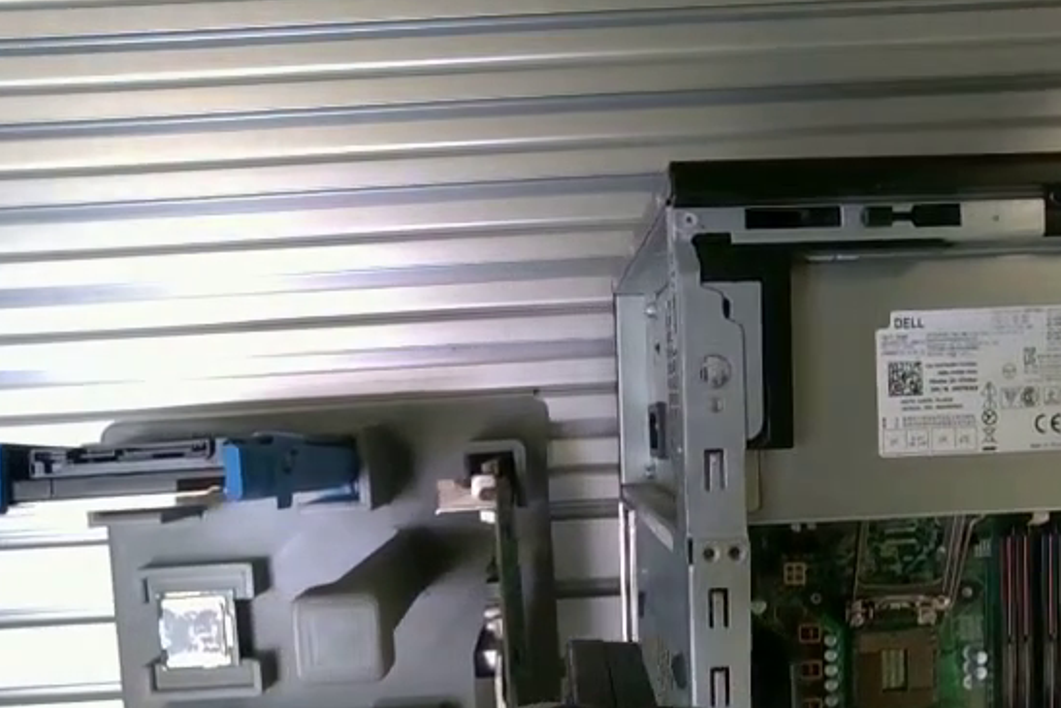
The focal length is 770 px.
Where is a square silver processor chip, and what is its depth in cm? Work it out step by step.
Position in the image: (196, 621)
Edge pixels: (159, 632), (235, 627)
Span in pixels = sqrt((235 - 159)^2 + (632 - 627)^2) = 76 px
Real span: about 3.6 cm
Depth = focal length * real span / span in pixels = 770 * 3.6 / 76 = 36.5 cm
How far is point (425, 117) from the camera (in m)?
0.371
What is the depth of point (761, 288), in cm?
20.9
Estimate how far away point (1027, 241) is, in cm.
21.5
